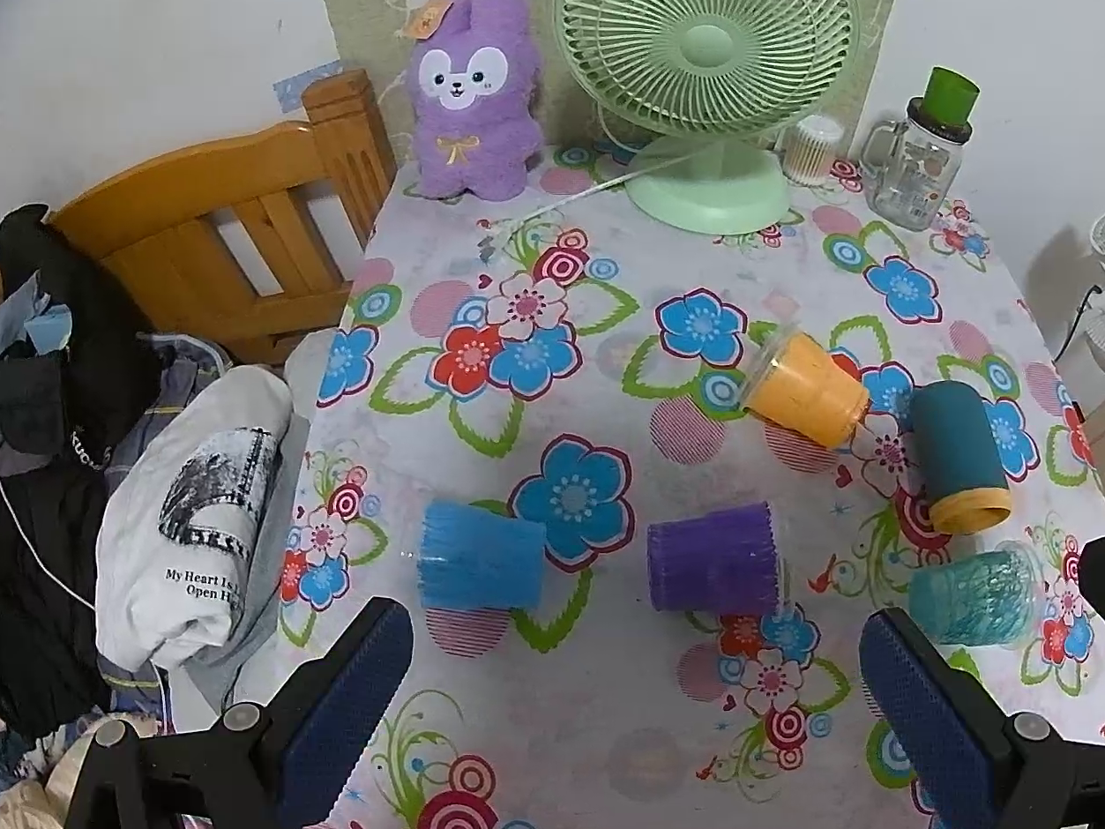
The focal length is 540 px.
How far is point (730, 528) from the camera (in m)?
0.29
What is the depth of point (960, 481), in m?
0.32
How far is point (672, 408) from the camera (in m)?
0.40
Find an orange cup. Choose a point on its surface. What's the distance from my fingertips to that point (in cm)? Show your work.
Where the fingertips would meet: at (631, 588), depth ≈ 13.1 cm
Orange cup: at (795, 387), depth ≈ 34.6 cm
Forward = object depth - fingertip depth = 34.6 - 13.1 = 21.5 cm
Right of the fingertips ≈ 10.8 cm
Down from the fingertips ≈ -7.4 cm
Total distance = √(forward² + right² + down²) = √(21.5² + 10.8² + (-7.4)²) = 25.2 cm
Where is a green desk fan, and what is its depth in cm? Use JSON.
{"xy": [707, 17], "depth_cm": 26.6}
